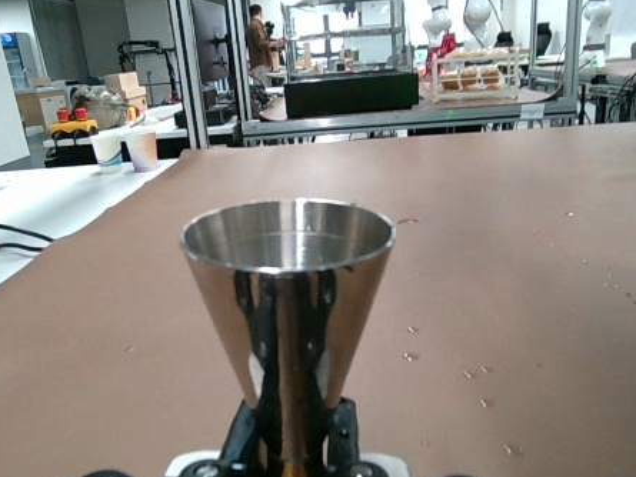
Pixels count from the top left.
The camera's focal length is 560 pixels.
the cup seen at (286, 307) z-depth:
105 mm.
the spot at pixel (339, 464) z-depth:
125 mm.
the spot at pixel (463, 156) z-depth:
1102 mm.
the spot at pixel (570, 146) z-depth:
1110 mm.
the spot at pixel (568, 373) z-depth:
369 mm.
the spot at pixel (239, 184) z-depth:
1019 mm.
